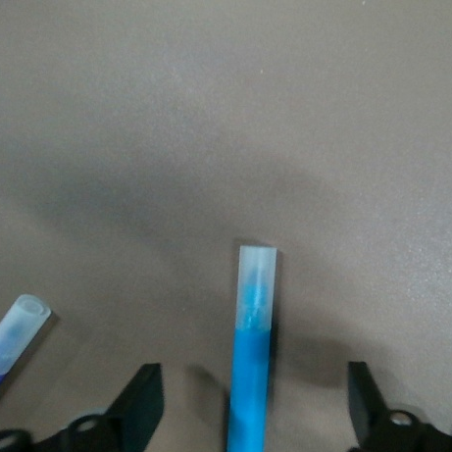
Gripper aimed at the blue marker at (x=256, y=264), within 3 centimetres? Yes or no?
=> No
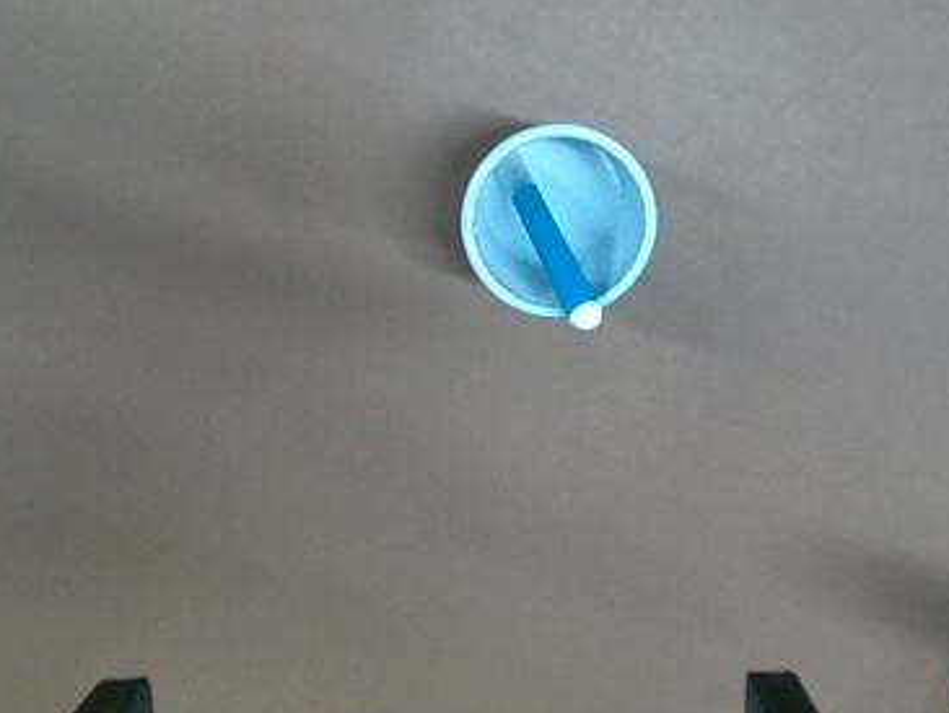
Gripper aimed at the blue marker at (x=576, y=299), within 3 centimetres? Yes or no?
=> No
